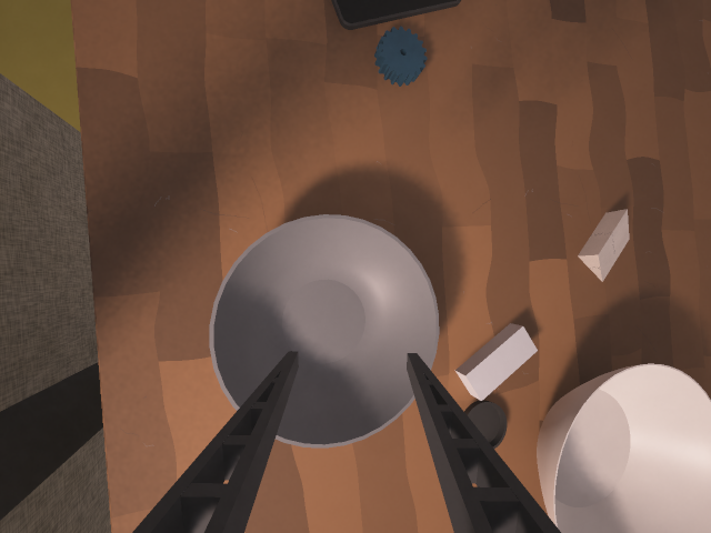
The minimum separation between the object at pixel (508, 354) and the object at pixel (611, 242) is 125 mm.
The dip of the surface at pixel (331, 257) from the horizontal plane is 38 degrees.
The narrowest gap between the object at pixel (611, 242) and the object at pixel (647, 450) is 106 mm.
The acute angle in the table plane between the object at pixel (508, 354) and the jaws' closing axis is 35 degrees.
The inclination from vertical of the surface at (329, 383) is 55 degrees.
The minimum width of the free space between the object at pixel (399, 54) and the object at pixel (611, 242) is 283 mm.
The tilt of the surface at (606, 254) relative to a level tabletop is 26 degrees.
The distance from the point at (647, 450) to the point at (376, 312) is 387 mm.
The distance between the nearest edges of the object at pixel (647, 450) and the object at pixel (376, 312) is 144 mm.
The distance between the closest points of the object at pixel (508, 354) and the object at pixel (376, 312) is 68 mm.
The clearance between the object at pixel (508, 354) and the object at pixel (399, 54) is 285 mm.
